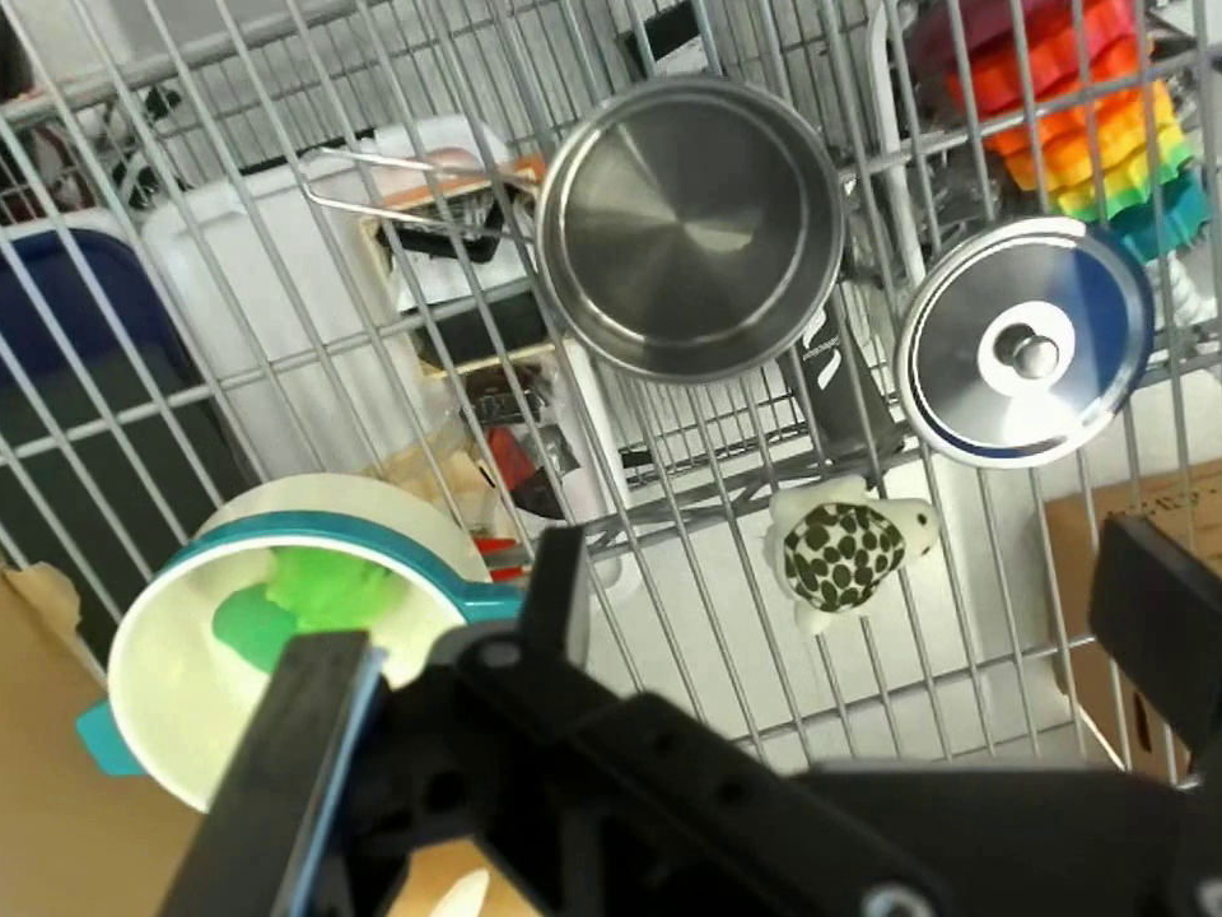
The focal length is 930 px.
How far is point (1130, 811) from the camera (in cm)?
9.1
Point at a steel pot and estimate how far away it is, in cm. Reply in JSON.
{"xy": [690, 228], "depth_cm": 31.9}
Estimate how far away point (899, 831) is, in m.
0.087
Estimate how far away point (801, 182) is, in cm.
31.0
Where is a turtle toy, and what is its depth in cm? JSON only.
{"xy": [843, 558], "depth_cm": 35.9}
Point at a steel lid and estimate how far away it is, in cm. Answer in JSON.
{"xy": [1022, 344], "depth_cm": 35.1}
